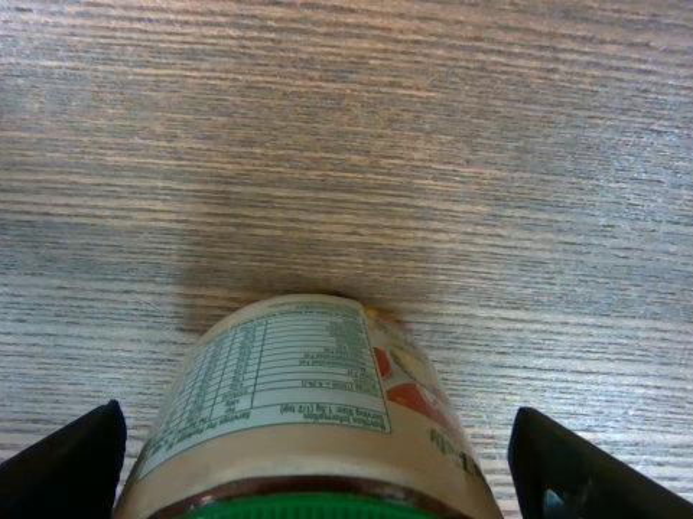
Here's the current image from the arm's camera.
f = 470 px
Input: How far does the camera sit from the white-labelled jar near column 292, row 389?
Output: I'd estimate 0.071 m.
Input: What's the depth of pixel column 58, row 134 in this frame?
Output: It's 0.096 m away.
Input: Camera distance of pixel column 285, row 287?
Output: I'd say 0.112 m.
